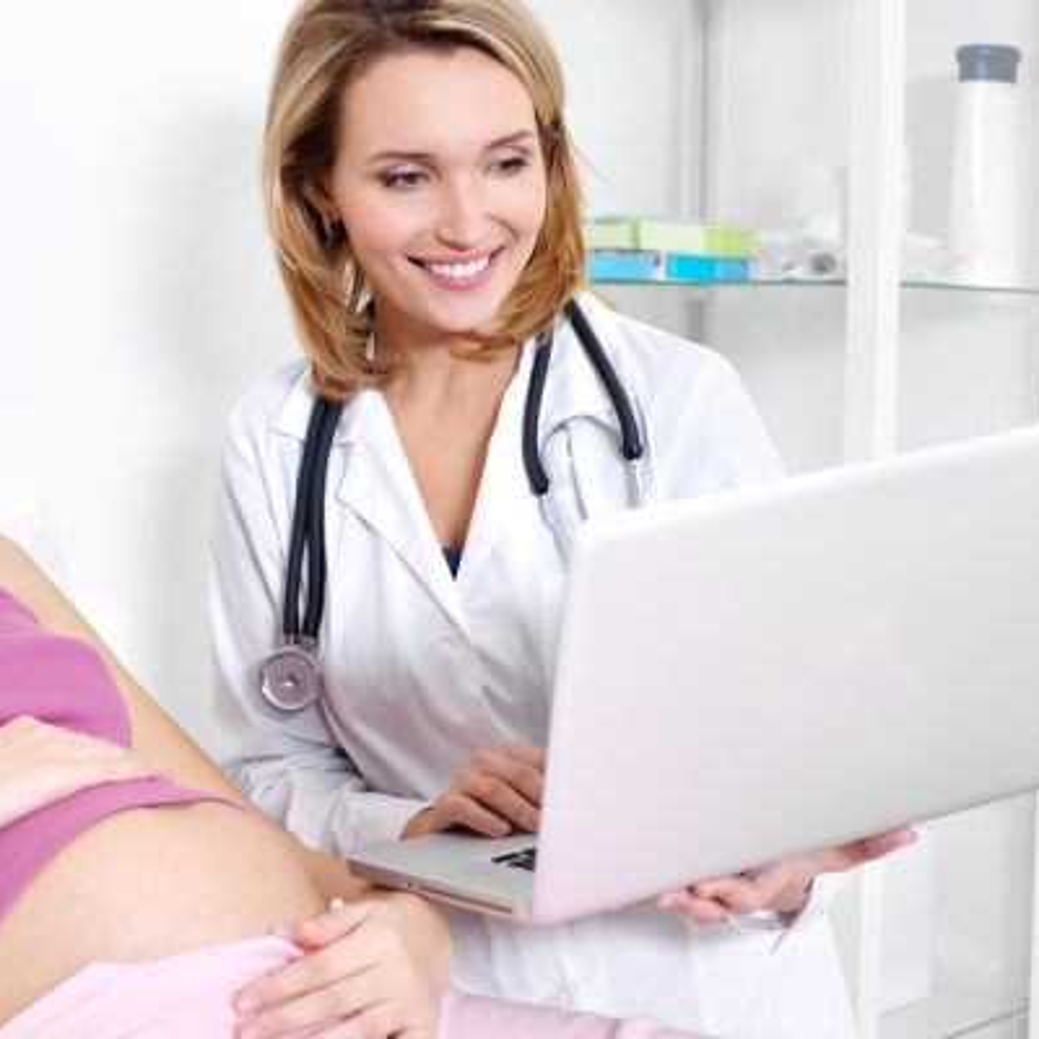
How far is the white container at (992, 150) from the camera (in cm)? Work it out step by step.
Edge pixels: (987, 43), (987, 287)
Physical size ≈ 29.5 cm
Size in pixels = 287 − 43 = 244 px
Focal length ≈ 1890 px
Distance = focal length × physical size / size in pixels = 1890 × 29.5 / 244 = 228.5 cm
